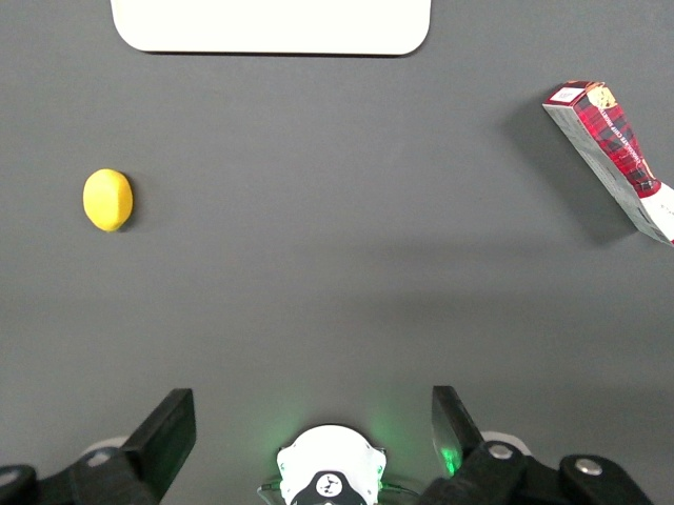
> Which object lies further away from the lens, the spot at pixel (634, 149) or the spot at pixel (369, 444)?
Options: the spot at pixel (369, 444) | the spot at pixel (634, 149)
the spot at pixel (369, 444)
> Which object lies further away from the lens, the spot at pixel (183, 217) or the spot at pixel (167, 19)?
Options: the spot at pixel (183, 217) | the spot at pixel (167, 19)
the spot at pixel (183, 217)
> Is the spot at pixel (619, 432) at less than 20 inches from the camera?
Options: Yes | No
No
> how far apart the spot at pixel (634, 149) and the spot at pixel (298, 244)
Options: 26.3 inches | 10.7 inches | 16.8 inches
16.8 inches
